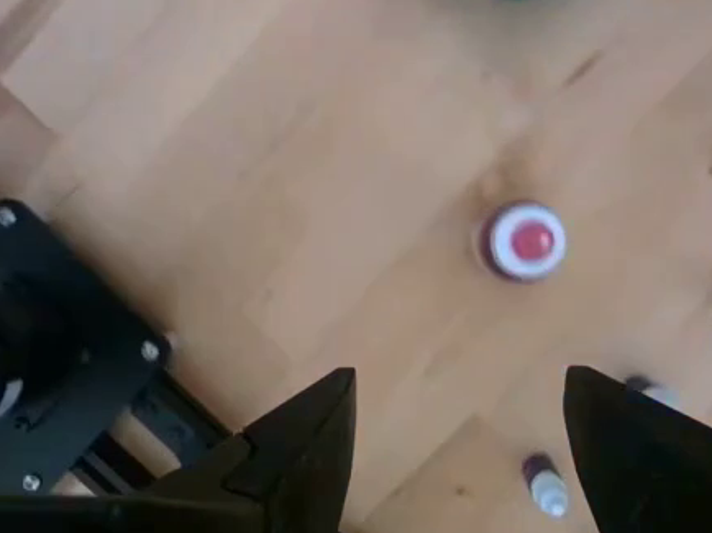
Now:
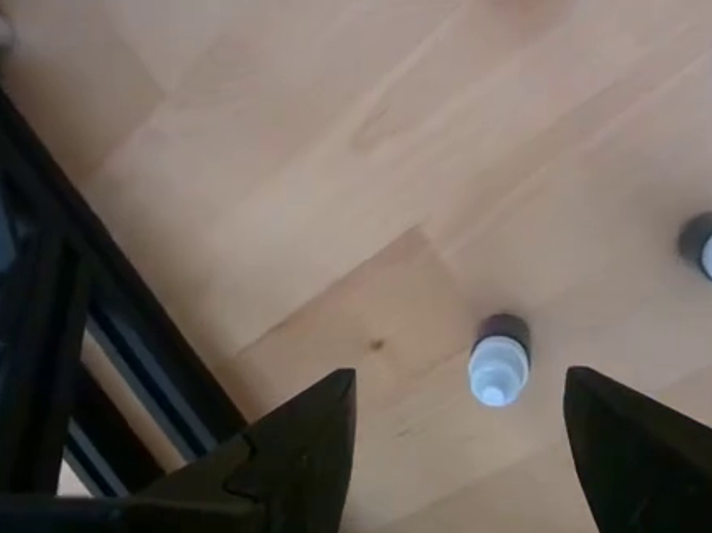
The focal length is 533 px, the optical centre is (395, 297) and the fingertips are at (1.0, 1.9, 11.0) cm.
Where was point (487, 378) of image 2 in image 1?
[550, 499]
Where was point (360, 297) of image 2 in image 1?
[443, 465]
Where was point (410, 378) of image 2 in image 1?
[487, 506]
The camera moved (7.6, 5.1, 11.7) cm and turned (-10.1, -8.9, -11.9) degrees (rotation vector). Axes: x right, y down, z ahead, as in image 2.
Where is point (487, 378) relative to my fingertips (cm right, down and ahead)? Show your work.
Match in image 1: (550, 499)
Lens distortion: small
Corrected for the turn = (550, 499) rotated by (10.1, 8.9, 11.9) degrees = (596, 441)
Parallax in x = 596 - 487 = 109 px
Pixels from centre = 596 - 395 = 201 px
Depth = (focal length * move right - pixels from centre * move ahead) / parallax = (533 * 7.6 - 201 * 11.7) / 109 = (4050.8 - 2351.7) / 109 = 1699.1 / 109 = 15.6 cm
Right of the camera = (x - centre x) * depth / focal length = (487 - 395) * 15.6 / 533 = 2.7 cm
Down from the camera = (y - centre y) * depth / focal length = (378 - 297) * 15.6 / 533 = 2.4 cm
From the fingertips = (right, down, depth) - fingertips = (2.7, 2.4, 15.6) - (1.0, 1.9, 11.0) = (1.7, 0.5, 4.6) cm
Between the fingers? no
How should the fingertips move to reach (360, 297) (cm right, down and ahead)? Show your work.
Match in image 1: (443, 465)
Lens distortion: small
Corrected for the turn = (443, 465) rotated by (10.1, 8.9, 11.9) degrees = (498, 384)
Parallax in x = 498 - 360 = 138 px
Pixels from centre = 498 - 395 = 103 px
Depth = (focal length * move right - pixels from centre * move ahead) / parallax = (533 * 7.6 - 103 * 11.7) / 138 = (4050.8 - 1205.1) / 138 = 2845.7 / 138 = 20.6 cm
Right of the camera = (x - centre x) * depth / focal length = (360 - 395) * 20.6 / 533 = -1.4 cm
Down from the camera = (y - centre y) * depth / focal length = (297 - 297) * 20.6 / 533 = 0.0 cm
From the fingertips = (right, down, depth) - fingertips = (-1.4, 0.0, 20.6) - (1.0, 1.9, 11.0) = (-2.4, -1.9, 9.6) cm
Between the fingers? no
